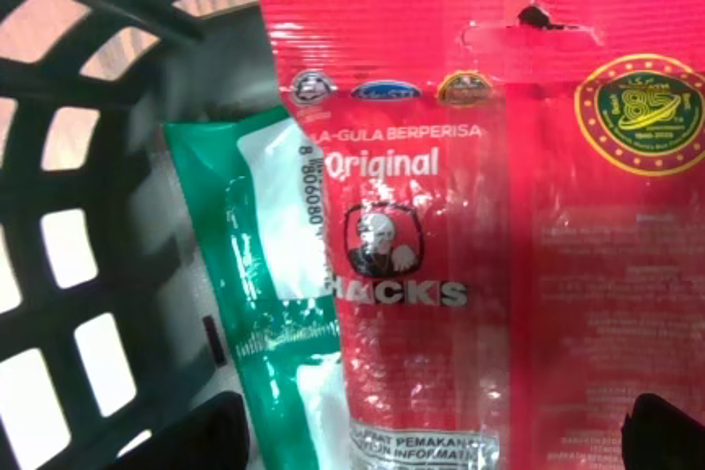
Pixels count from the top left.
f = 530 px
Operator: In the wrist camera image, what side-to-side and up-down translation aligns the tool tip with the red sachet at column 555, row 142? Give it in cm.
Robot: right: 3cm and up: 4cm
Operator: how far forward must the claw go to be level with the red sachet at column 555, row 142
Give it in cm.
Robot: 3cm
